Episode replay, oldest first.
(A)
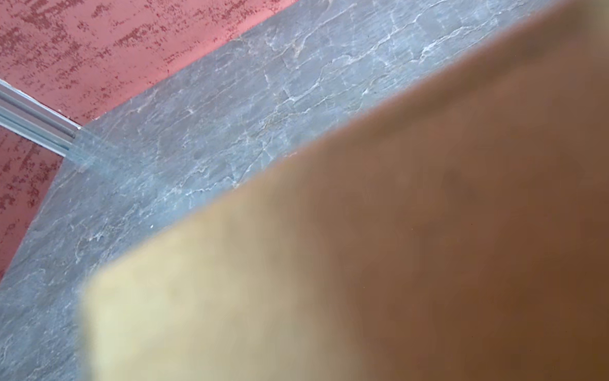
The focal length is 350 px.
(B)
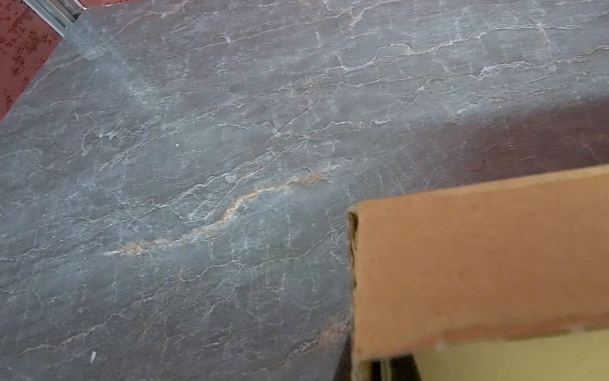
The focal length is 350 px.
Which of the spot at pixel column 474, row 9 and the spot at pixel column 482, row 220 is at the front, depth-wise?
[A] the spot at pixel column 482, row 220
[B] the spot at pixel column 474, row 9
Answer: [A]
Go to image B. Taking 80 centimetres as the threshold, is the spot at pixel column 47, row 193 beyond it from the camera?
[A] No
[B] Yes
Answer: [A]
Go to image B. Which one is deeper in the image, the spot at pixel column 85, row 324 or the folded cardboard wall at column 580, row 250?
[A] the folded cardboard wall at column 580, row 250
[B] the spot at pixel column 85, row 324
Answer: [B]
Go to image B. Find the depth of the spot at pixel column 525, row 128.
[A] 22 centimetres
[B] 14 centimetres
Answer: [A]
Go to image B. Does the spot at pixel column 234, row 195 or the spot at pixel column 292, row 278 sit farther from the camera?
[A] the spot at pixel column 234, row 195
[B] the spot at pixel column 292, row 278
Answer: [A]
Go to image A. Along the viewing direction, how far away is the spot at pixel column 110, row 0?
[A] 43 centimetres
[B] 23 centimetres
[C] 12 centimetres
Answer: [A]
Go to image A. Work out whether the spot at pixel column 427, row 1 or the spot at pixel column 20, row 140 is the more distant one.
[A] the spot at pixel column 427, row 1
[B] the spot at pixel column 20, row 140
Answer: [B]
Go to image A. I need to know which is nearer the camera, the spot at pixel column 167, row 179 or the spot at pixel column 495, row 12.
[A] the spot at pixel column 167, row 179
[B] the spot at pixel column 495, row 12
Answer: [B]
